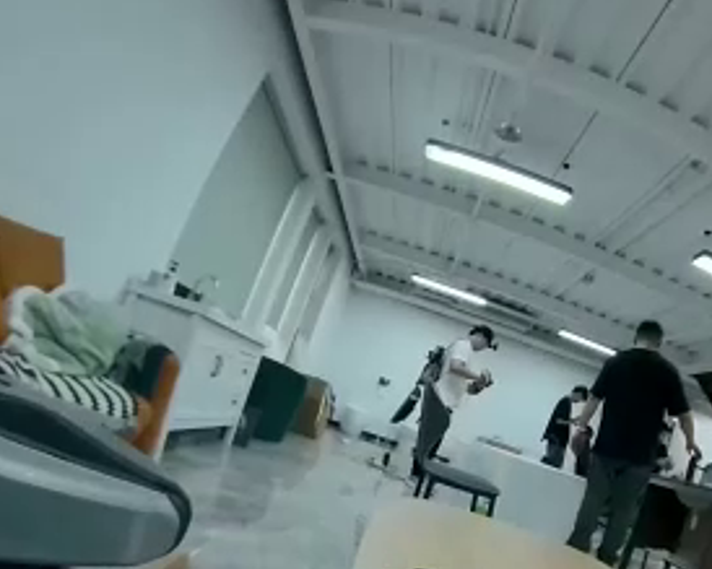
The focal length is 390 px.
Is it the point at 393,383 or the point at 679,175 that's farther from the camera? The point at 393,383
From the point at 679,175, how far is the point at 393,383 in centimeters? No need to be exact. Around 368 cm
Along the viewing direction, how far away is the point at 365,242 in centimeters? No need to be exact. Around 511 cm
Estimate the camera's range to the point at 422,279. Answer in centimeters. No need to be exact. Around 492 cm
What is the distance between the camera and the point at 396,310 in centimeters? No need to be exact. Around 494 cm
